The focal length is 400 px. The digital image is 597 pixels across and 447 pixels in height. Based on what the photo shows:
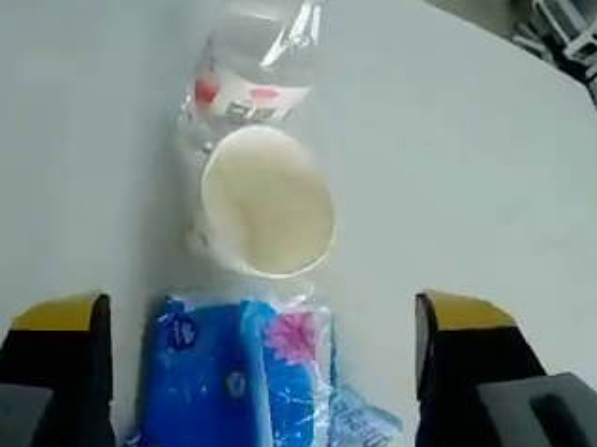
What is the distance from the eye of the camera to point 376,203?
1.061 feet

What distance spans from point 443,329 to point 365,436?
0.585 feet

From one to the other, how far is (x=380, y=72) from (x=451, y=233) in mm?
177

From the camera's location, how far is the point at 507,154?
43.8 cm

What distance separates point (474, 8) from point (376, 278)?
2698mm

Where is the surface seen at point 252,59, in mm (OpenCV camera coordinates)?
(-20, -71, 162)

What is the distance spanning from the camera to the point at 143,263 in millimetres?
230

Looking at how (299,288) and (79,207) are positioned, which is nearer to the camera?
(79,207)

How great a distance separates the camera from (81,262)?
0.21 metres

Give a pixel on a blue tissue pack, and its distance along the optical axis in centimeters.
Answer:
(233, 414), 18.8 centimeters

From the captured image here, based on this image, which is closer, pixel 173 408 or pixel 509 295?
pixel 173 408

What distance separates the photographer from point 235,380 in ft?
0.65

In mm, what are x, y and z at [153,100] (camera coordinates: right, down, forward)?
(-105, -86, 262)

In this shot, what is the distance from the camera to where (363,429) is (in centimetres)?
23.1

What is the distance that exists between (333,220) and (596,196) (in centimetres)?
59.3

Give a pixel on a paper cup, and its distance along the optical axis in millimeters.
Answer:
(265,200), 188 millimeters

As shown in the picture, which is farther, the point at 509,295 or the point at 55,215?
the point at 509,295

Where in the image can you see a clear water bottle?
(260, 42)

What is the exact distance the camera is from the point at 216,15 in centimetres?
31.1

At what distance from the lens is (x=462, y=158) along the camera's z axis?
0.39 meters
